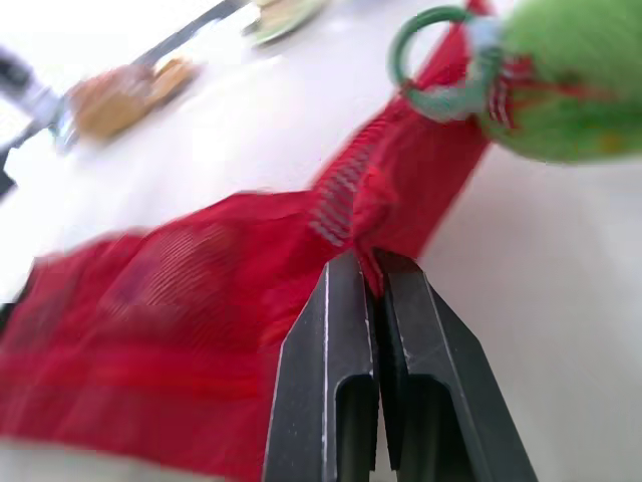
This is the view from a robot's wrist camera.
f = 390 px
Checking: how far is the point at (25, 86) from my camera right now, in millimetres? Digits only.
631
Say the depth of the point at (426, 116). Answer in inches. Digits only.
3.8
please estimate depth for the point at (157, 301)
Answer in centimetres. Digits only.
20.2
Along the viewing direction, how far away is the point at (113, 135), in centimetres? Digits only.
57.0
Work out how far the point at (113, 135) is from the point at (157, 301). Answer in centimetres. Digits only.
46.7
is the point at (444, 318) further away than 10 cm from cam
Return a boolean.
false
